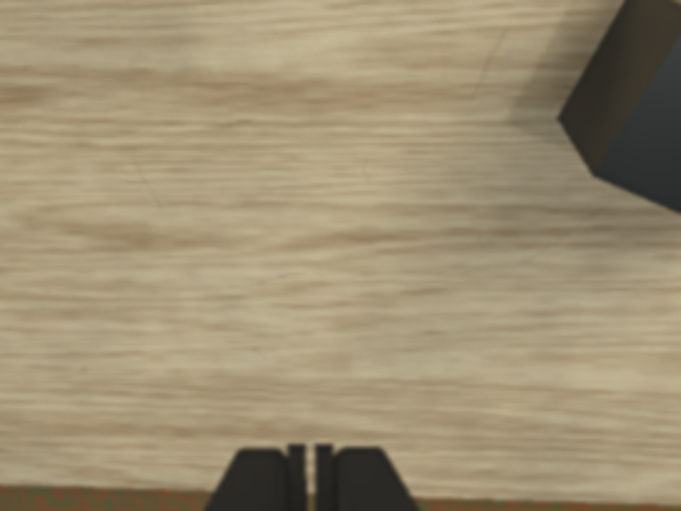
nearer the camera? the spot at (471, 452) or the spot at (226, 13) the spot at (226, 13)
nearer the camera? the spot at (201, 86) or the spot at (642, 454) the spot at (201, 86)
nearer the camera? the spot at (637, 341) or the spot at (43, 33) the spot at (43, 33)
Estimate how far from the lens the spot at (61, 171) is. 338 mm
Find the distance between the spot at (471, 452) and the spot at (637, 341). 87 mm
Any idea how far the spot at (642, 454) is from the spot at (226, 13)? 258 mm
